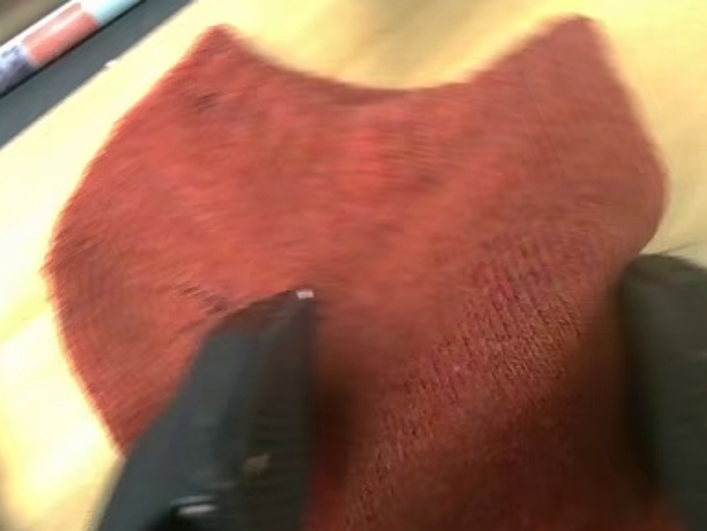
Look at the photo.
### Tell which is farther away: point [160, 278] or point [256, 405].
point [160, 278]

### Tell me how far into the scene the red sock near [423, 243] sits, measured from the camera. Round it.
10 centimetres

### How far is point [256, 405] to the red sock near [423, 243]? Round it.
4 centimetres

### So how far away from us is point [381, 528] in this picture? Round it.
9 centimetres

